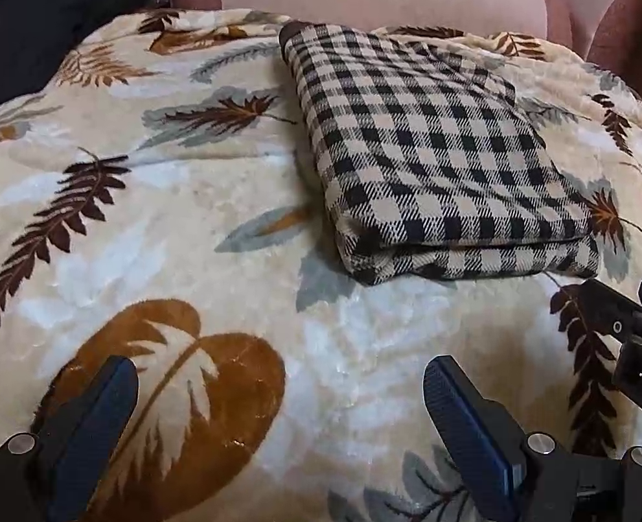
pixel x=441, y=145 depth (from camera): 273 mm
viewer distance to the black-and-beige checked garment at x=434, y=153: 269 mm
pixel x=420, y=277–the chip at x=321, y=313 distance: Not visible
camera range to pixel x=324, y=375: 196 mm
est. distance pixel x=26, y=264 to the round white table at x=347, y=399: Not in frame
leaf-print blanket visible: Yes
